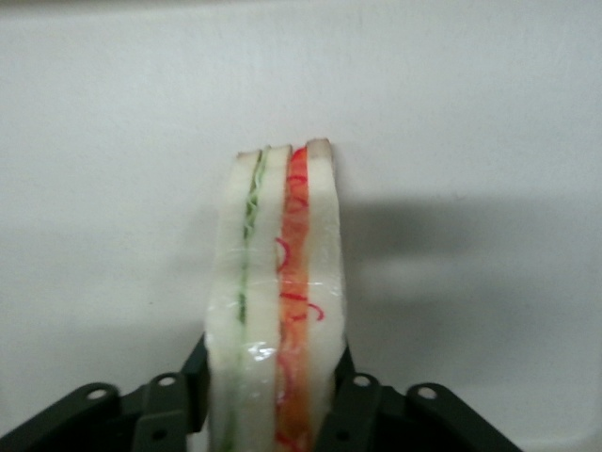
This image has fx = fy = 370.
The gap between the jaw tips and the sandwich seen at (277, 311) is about 42 millimetres.
